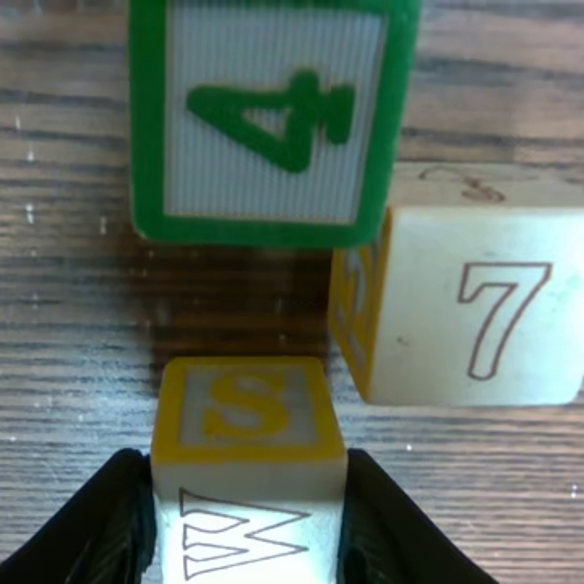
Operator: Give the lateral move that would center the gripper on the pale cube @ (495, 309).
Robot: 3.5 cm to the right
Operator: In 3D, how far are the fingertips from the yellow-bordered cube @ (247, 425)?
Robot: 1.5 cm
